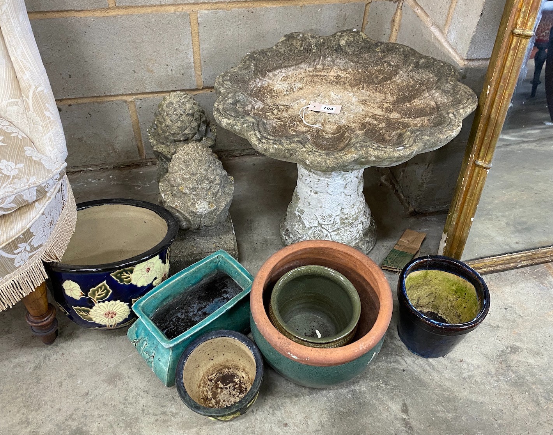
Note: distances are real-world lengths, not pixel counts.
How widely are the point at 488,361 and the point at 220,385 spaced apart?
875 millimetres

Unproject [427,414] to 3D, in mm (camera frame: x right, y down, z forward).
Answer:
(449, 588, 1263)

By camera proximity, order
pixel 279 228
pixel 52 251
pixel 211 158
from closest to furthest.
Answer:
pixel 52 251
pixel 211 158
pixel 279 228

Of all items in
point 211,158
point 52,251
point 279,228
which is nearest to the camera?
point 52,251

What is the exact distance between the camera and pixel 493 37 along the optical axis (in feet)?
4.73

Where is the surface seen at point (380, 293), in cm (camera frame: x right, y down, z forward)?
(30, 22, 123)

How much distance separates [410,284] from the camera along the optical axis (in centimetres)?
144

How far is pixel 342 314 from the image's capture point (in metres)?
1.36

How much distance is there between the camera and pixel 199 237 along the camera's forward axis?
1.62 m

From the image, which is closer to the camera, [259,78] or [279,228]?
[259,78]

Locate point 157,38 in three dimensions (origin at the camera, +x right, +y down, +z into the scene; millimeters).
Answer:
(-496, -745, 1764)

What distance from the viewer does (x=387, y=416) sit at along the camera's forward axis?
1.26 metres

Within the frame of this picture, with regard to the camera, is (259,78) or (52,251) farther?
(259,78)

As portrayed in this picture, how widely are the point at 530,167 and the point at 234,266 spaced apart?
108 cm

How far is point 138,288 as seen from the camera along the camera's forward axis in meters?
1.33

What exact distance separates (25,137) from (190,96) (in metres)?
0.61

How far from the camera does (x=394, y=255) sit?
1716 millimetres

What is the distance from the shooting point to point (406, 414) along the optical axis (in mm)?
1264

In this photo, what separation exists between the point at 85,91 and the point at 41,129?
71 centimetres

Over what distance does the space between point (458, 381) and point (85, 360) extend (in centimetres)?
120

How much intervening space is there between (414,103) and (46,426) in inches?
59.4

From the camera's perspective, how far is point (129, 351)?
1.41 metres
